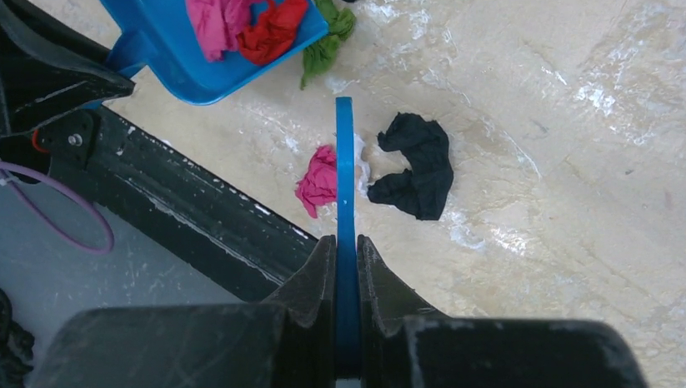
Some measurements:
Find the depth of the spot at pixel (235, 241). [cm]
about 39 cm
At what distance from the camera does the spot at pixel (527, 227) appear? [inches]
about 12 in
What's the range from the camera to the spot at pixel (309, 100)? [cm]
about 33 cm
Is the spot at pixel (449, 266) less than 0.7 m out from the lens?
yes
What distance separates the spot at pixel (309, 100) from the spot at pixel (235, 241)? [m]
about 0.17 m
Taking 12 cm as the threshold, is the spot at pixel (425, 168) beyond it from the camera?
yes
